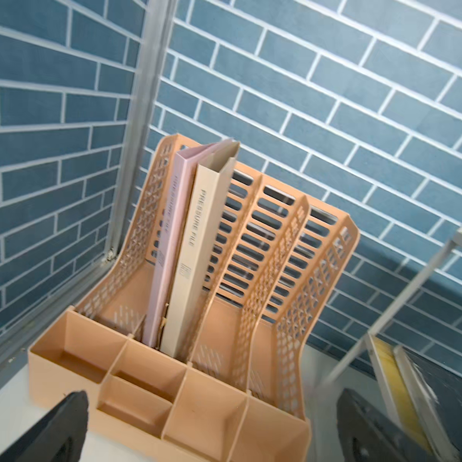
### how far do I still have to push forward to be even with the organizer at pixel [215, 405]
143 mm

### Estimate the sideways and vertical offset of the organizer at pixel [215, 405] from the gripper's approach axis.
5 mm to the right, 225 mm down

